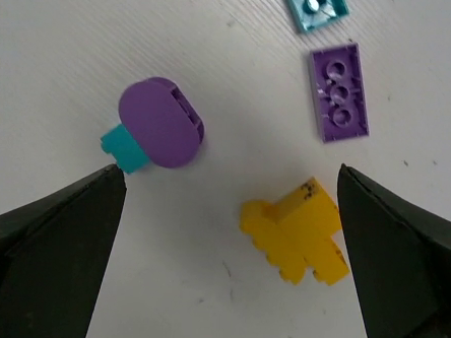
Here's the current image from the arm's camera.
Q1. For someone facing the lens head-on, which arm, left or right, would have to reach across their body to touch the purple plate near (x=340, y=90)?
A1. right

Q2. For a person standing where the camera is and facing the same way, which hand, right or left, is farther from the yellow brick near (x=298, y=238)?
A2. left

